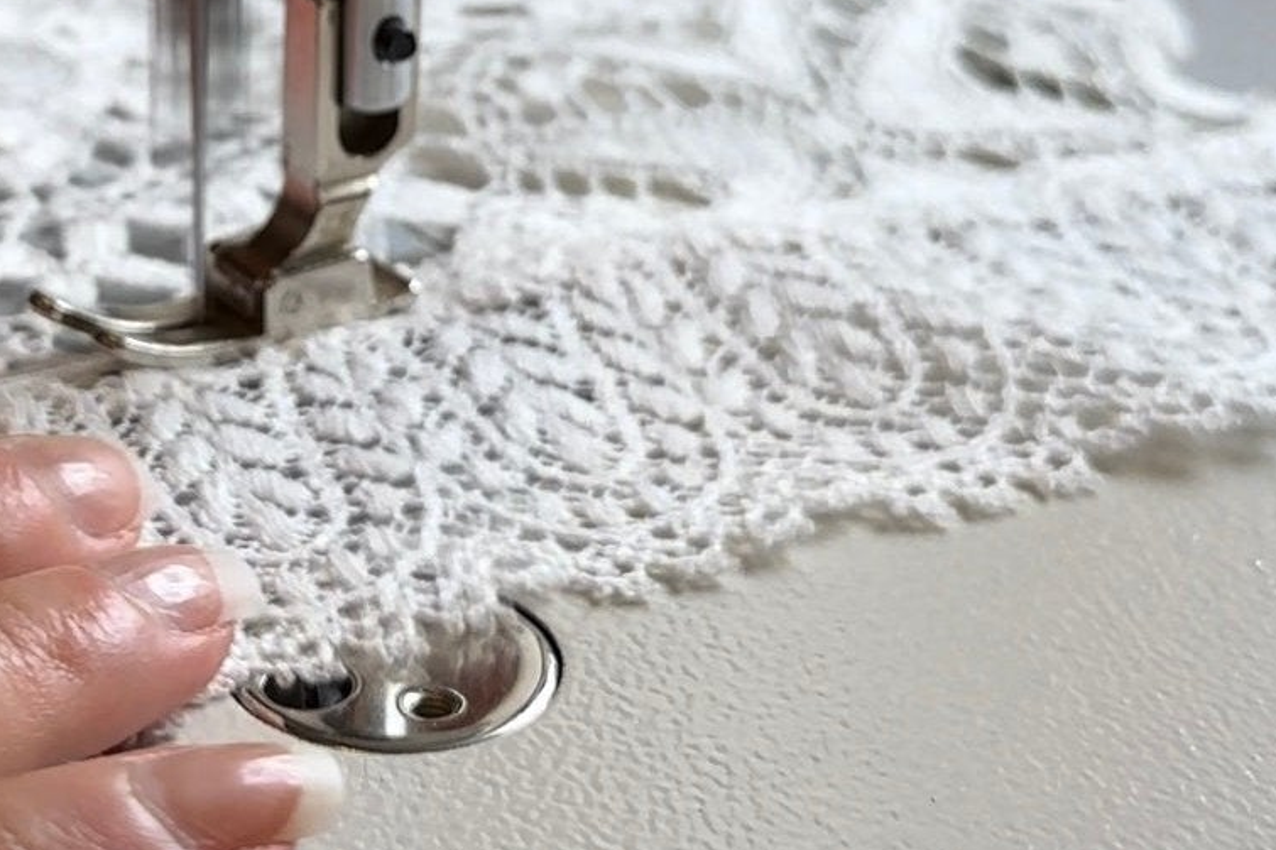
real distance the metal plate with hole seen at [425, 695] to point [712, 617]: 2.3cm
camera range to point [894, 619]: 32.1cm
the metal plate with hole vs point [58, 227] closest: The metal plate with hole
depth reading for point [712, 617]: 32.2cm
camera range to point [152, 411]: 34.3cm
